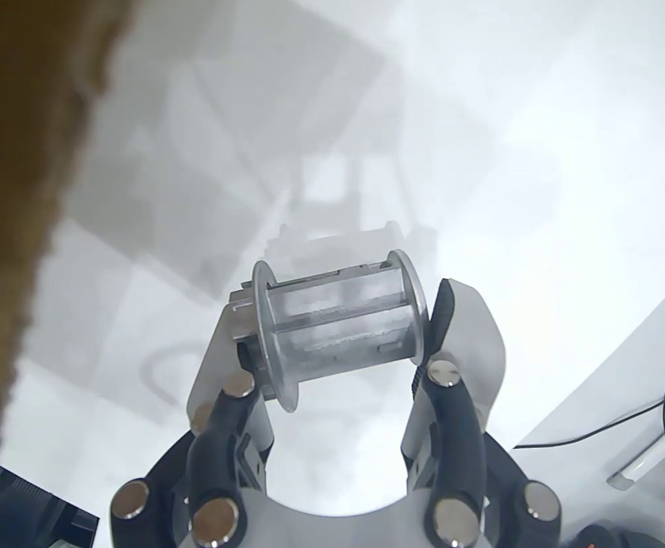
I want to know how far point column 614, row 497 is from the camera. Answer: 80.3cm
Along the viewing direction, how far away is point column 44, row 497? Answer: 56.1cm
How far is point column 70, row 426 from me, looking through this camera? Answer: 20.8cm
